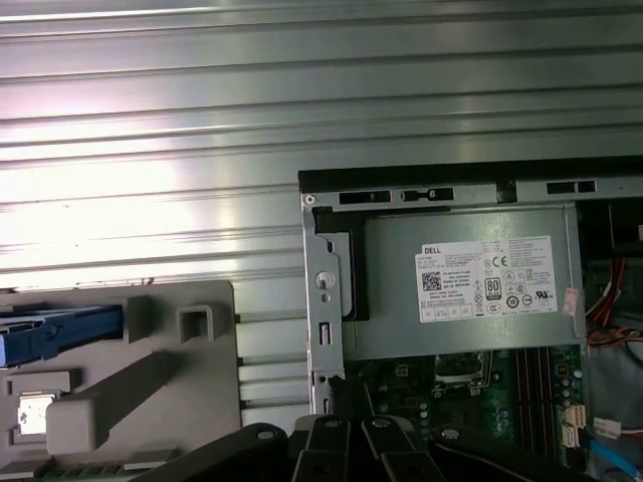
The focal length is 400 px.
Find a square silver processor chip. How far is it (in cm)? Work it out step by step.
Location: (32, 407)
Opposite edges: (36, 395), (36, 434)
Size in pixels = 434 - 395 = 39 px
Physical size ≈ 3.4 cm
Distance from the camera = focal length · physical size / size in pixels = 400 · 3.4 / 39 = 34.9 cm
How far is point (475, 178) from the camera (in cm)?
20.9
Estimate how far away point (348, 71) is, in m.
0.384
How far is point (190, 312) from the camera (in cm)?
33.3
